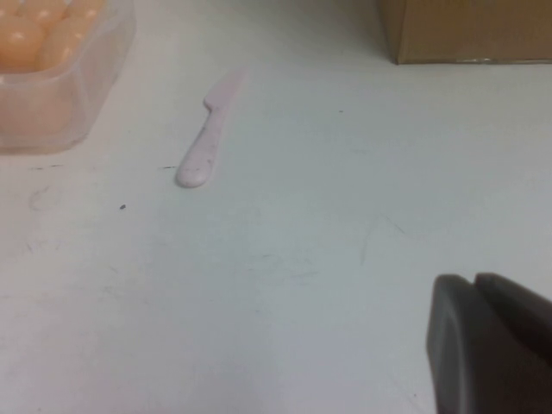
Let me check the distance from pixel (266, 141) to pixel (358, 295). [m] 0.151 m
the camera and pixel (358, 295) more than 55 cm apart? no
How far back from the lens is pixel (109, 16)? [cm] 41.5 cm
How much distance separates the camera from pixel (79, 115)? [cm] 37.3 cm
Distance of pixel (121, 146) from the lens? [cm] 37.9 cm
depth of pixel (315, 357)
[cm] 24.1 cm
